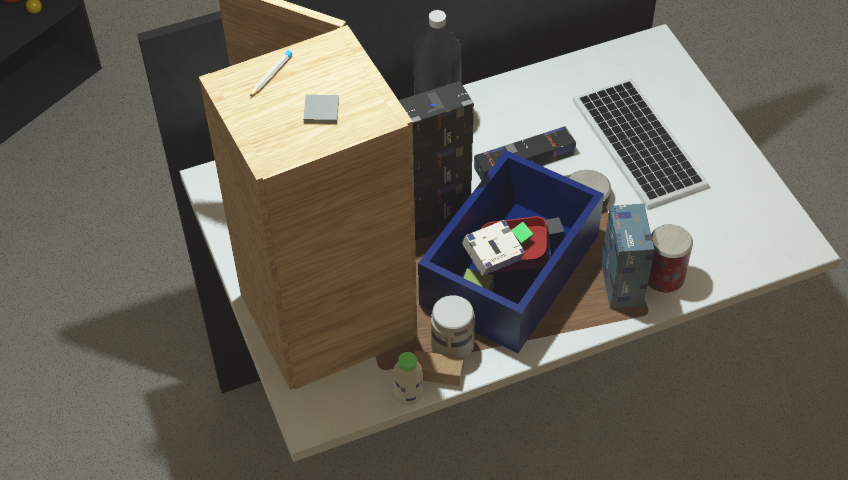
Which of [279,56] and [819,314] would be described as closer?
[279,56]

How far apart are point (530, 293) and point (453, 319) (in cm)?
13.6

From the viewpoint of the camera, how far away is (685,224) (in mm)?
2578

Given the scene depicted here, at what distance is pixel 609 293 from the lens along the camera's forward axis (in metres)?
2.456

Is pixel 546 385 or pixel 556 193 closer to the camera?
pixel 556 193

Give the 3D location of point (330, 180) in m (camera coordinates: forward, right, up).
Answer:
(2.005, -0.134, 0.085)

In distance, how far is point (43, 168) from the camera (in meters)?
3.858

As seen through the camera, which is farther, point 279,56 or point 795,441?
point 795,441

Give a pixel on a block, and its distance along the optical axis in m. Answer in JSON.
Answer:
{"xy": [522, 233], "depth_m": 2.465}

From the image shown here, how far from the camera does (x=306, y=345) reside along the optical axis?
2.284 metres

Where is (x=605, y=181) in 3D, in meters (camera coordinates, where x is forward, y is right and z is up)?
(2.597, 0.336, 0.108)

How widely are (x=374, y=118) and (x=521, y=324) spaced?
1.700ft

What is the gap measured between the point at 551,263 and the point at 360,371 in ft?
1.223

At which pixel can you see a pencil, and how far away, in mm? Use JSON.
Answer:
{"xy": [271, 72], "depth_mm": 2050}

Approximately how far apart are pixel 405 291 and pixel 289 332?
0.206m

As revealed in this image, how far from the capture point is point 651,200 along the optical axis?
8.516ft

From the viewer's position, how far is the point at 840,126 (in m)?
3.926

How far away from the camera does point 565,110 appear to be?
108.52 inches

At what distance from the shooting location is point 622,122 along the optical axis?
2713 mm
